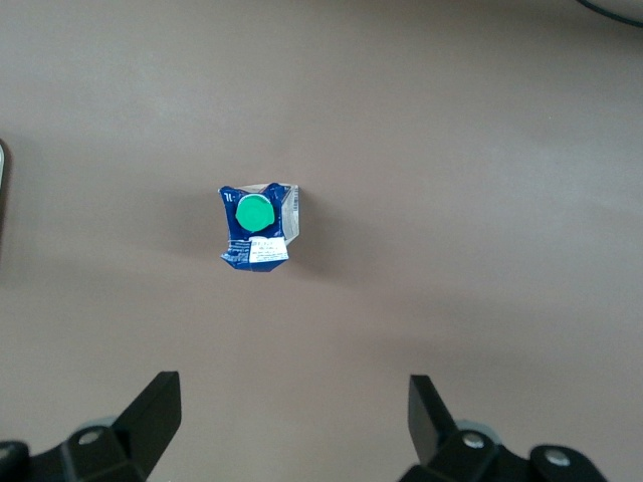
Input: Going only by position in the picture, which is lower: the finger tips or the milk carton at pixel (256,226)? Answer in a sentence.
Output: The finger tips are lower in the picture.
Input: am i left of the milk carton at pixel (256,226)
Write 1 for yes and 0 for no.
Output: 0
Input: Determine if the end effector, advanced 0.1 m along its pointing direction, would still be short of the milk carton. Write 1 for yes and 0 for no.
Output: 1
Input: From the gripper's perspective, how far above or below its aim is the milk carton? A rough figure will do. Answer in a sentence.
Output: In the gripper frame, the vertical correction needed to align with the milk carton is 0.05 m up.
